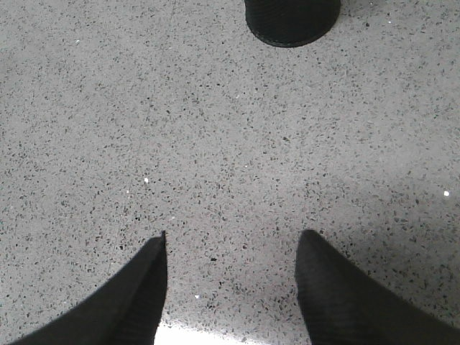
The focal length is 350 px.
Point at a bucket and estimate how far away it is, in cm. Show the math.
Position in the image: (292, 21)
Edge pixels: (246, 23), (334, 23)
Apparent size = 334 - 246 = 88 px
Actual size ≈ 7.5 cm
Distance from the camera = focal length * actual size / apparent size = 350 * 7.5 / 88 = 29.8 cm
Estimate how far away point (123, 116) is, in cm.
31.2
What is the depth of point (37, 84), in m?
0.346
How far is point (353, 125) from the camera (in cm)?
26.7
